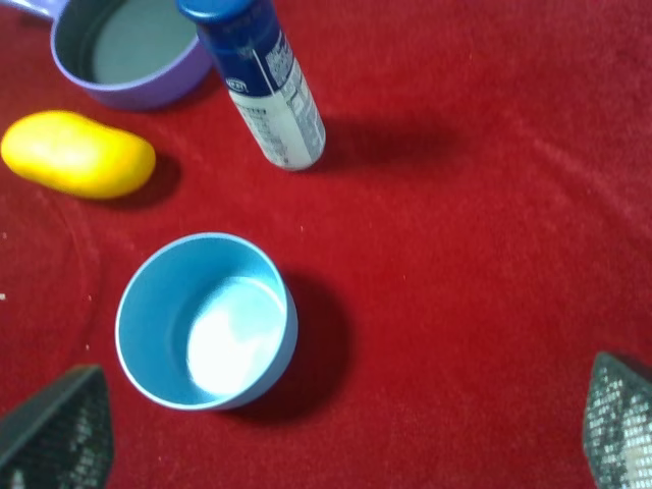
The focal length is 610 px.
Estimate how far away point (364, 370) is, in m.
0.411
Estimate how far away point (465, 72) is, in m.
0.476
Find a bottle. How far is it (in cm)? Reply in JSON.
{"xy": [240, 31], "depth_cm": 33.3}
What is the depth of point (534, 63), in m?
0.466
